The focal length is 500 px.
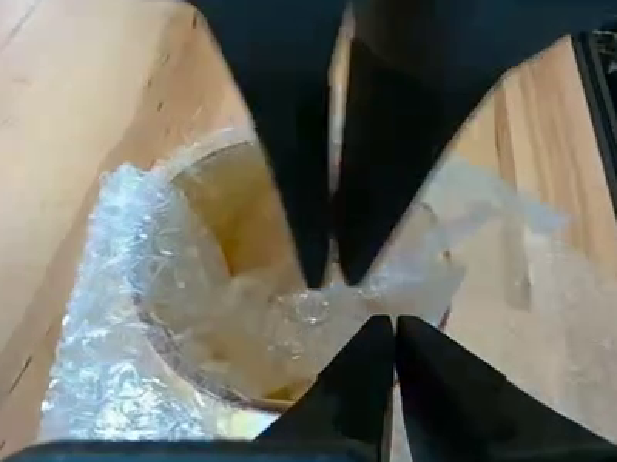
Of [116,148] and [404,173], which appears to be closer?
[404,173]

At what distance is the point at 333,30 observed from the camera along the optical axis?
0.265 feet

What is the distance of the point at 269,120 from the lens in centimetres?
8.9

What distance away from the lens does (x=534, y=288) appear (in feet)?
0.87

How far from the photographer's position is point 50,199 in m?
0.27

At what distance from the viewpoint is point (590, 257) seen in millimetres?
280

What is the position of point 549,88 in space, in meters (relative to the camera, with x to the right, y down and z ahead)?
(0.181, -0.107, 0.364)

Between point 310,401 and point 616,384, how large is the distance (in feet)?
0.78

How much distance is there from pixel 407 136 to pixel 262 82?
3.2 cm

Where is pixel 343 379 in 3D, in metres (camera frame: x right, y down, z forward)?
(0.005, 0.022, 0.073)

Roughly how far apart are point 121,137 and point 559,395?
275mm

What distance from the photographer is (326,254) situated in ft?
0.39

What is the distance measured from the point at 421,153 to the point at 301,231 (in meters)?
0.03

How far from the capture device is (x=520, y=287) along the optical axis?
0.27 m

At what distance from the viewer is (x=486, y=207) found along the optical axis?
0.29 meters

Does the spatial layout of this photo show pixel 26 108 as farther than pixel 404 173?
Yes

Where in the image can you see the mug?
[219, 237]

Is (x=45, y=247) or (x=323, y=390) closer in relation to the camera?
(x=323, y=390)
